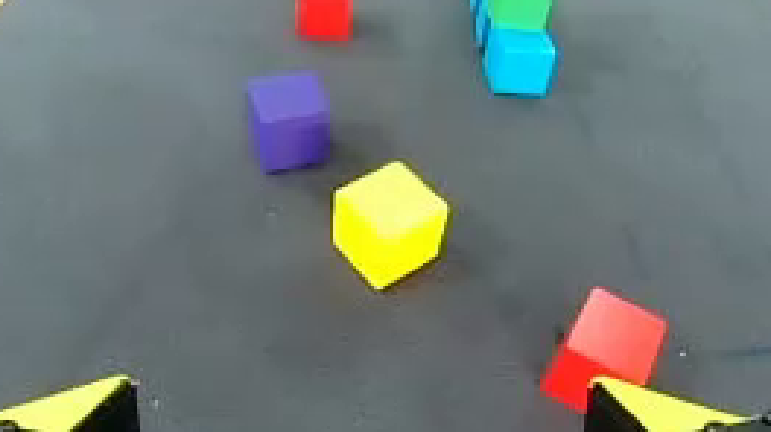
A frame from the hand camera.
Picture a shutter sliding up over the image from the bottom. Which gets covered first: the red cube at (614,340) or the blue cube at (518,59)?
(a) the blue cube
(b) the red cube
b
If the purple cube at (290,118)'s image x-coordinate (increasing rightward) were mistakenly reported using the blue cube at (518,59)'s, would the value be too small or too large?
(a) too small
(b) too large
b
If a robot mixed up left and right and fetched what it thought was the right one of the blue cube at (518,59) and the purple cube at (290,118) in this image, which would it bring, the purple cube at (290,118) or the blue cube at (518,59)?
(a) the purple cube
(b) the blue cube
a
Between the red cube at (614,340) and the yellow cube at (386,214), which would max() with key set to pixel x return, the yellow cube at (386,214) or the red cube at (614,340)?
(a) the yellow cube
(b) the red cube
b
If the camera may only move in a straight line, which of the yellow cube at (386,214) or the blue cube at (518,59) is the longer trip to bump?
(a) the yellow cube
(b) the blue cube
b
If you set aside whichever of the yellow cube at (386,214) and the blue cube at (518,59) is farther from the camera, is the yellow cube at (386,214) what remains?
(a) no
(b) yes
b
